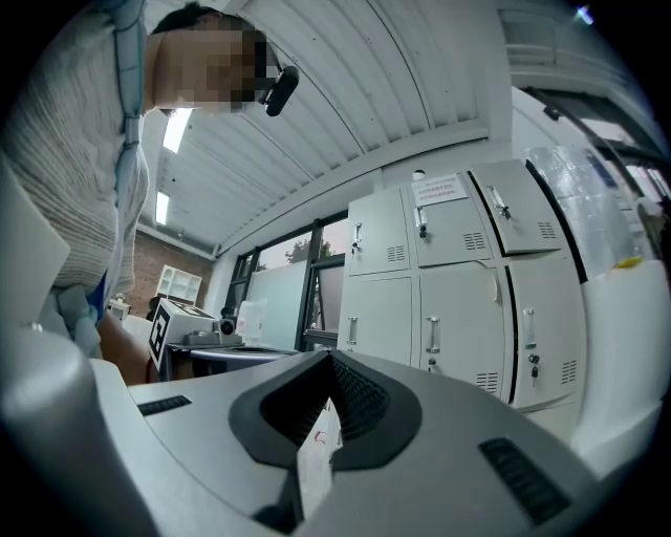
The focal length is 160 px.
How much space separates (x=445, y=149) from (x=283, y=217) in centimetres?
211.3

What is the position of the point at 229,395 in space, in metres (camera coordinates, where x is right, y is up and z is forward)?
(-0.039, -0.046, 0.046)

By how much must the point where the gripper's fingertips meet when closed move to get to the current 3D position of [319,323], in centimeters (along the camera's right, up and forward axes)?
(-13.0, -50.7, 169.9)

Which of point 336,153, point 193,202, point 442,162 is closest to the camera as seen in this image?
point 442,162

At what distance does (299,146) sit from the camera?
4.626 feet

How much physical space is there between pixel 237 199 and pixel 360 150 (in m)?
1.966

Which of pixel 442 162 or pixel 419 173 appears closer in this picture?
pixel 419 173

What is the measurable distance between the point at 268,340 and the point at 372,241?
2.069 m

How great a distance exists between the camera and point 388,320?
21.14 inches

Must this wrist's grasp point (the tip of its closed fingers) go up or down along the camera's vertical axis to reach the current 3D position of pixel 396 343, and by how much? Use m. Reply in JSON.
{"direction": "down", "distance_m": 0.176}

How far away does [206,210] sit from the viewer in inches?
94.38

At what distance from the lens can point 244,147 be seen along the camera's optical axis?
4.508 ft

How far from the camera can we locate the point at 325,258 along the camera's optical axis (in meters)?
1.831

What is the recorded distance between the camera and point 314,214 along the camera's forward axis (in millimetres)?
2082

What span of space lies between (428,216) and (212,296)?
14.217 ft

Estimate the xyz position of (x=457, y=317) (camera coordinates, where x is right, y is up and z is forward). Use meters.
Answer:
(0.380, -0.125, 0.395)

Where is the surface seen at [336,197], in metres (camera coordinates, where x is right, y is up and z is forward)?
(0.059, 0.919, 1.761)

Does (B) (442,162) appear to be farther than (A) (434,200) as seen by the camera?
Yes

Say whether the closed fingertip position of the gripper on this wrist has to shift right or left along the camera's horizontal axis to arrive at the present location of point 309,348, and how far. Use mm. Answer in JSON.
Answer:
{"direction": "left", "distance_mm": 232}

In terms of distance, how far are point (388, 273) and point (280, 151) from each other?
180.5 centimetres

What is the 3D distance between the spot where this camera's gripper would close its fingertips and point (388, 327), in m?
0.487

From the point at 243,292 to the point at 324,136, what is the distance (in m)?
2.839

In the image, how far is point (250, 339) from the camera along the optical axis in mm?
1369

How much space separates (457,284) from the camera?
0.421 meters

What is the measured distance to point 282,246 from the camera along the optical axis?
8.742 ft

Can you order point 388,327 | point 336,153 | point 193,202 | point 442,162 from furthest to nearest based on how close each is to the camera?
point 193,202 > point 336,153 > point 442,162 > point 388,327

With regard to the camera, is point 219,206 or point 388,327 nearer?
point 388,327
